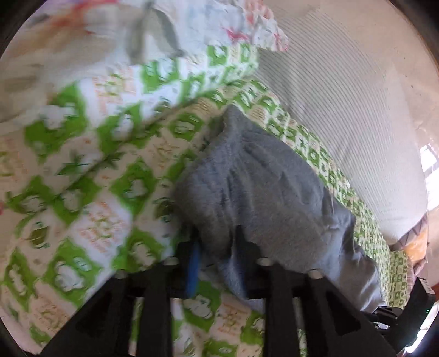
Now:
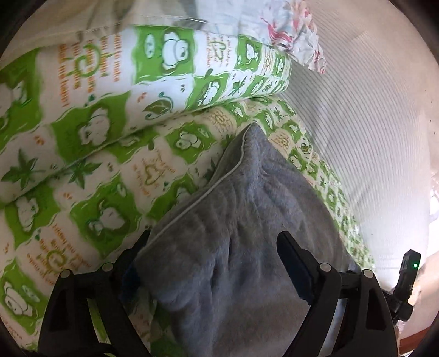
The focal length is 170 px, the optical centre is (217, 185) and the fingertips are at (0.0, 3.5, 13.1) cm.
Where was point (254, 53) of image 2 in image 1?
[221, 50]
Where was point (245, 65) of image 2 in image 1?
[216, 61]
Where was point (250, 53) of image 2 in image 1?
[218, 51]
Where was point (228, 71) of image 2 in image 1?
[203, 70]
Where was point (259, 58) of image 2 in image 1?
[226, 53]
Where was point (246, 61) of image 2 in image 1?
[216, 59]
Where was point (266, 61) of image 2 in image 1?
[232, 53]
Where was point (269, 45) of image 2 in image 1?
[231, 44]
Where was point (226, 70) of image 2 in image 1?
[202, 69]
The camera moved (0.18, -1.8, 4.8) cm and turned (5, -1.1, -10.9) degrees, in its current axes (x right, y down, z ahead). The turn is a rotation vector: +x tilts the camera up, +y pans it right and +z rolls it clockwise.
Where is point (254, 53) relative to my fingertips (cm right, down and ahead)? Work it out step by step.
Match in image 1: (221, 50)
Lens distortion: too large to triangulate
Estimated depth ≈ 12.3 cm
Right of the camera ≈ 3.5 cm
Down from the camera ≈ -12.7 cm
Offset = (right, down, depth) - fingertips = (3.5, -12.7, 12.3) - (0.0, 3.5, 13.1) = (3.5, -16.2, -0.8) cm
If I closed now, would that point be between the fingertips? no
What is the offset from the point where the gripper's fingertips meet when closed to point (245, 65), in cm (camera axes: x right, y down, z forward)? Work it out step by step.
Match in image 1: (216, 61)
Lens distortion: too large to triangulate
Estimated depth ≈ 12.7 cm
Right of the camera ≈ 2.6 cm
Down from the camera ≈ -11.2 cm
Offset = (right, down, depth) - fingertips = (2.6, -11.2, 12.7) - (0.0, 3.5, 13.1) = (2.6, -14.7, -0.4) cm
If I closed now, would that point be between the fingertips? no
